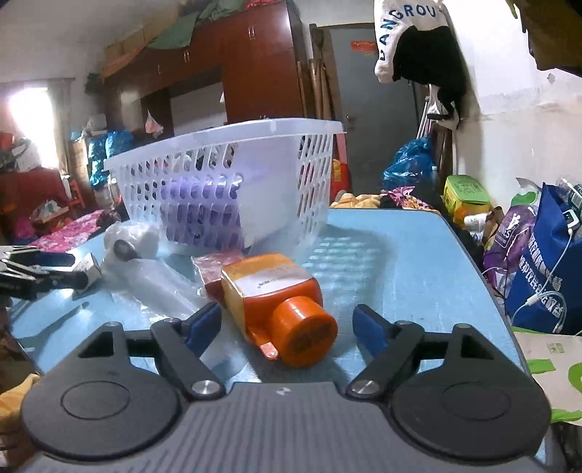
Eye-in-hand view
- What is the distance between point (408, 127) and the orange bottle located at (276, 302), measured point to point? Reply in plain English.
- Straight line: 2.74 m.
- What is the distance between point (107, 315) and point (149, 58), measured point to point? Reply in plain English.
- Straight line: 3.47 m.
- What is the distance between point (281, 59) and point (467, 159), measured point to point? Reply in plain English.
- Straight line: 1.87 m.
- What is the distance between point (364, 175) and point (419, 32), measured point to point? Reply in plain English.
- Straight line: 1.75 m.
